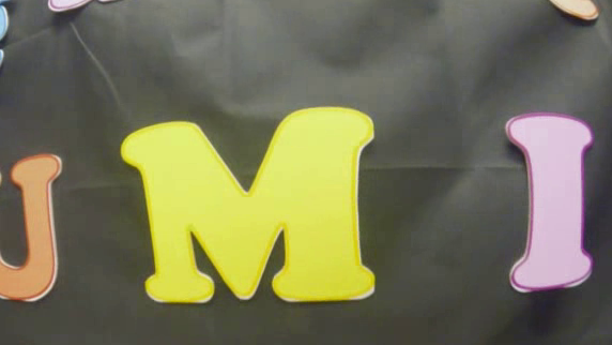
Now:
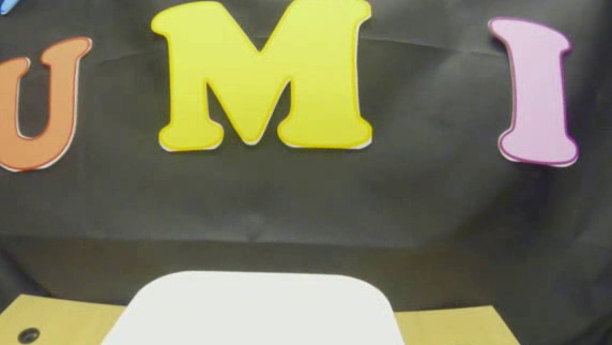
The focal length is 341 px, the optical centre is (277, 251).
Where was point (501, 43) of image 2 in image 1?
[519, 150]
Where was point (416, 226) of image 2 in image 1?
out of view
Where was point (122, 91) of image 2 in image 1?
[100, 230]
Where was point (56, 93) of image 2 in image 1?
[32, 221]
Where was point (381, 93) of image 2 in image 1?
[386, 230]
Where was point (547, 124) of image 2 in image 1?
[563, 243]
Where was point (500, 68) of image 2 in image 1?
[517, 184]
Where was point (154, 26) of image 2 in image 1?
[124, 154]
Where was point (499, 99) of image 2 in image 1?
[514, 225]
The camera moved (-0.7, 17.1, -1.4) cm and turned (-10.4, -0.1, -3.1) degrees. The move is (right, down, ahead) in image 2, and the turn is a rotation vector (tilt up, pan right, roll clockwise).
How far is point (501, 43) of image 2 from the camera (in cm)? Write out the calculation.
In image 1: (519, 150)
Lens distortion: too large to triangulate
Estimated depth: about 35.0 cm
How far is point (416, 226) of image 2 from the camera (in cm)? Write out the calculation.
In image 1: out of view, so can't triangulate
Estimated depth: about 52.8 cm
